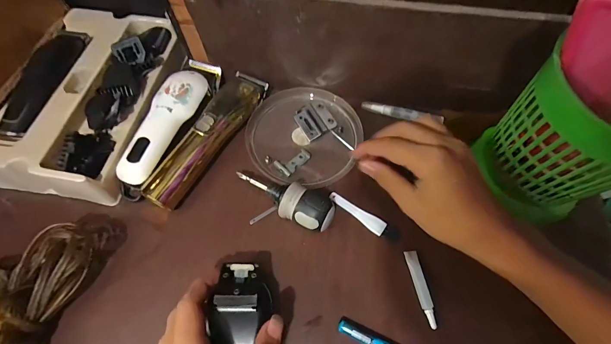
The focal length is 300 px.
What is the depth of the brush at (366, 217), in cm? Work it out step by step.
Edge pixels: (329, 194), (398, 239)
Actual size parallel to the image plane ~ 8.5 cm
Apparent size = sqrt((398 - 329)**2 + (239 - 194)**2) = 82 px
Distance = focal length * actual size / apparent size = 300 * 8.5 / 82 = 31.1 cm
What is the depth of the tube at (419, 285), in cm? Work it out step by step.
Edge pixels: (409, 250), (435, 329)
Actual size parallel to the image plane ~ 7.8 cm
Apparent size = sqrt((435 - 409)**2 + (329 - 250)**2) = 83 px
Distance = focal length * actual size / apparent size = 300 * 7.8 / 83 = 28.2 cm
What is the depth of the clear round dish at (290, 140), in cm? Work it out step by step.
Edge pixels: (244, 137), (364, 137)
Actual size parallel to the image plane ~ 14.1 cm
Apparent size = 364 - 244 = 120 px
Distance = focal length * actual size / apparent size = 300 * 14.1 / 120 = 35.2 cm
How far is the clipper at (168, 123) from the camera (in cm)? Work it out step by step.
Edge pixels: (215, 65), (122, 195)
Actual size parallel to the image plane ~ 18.0 cm
Apparent size = sqrt((215 - 122)**2 + (195 - 65)**2) = 160 px
Distance = focal length * actual size / apparent size = 300 * 18.0 / 160 = 33.8 cm
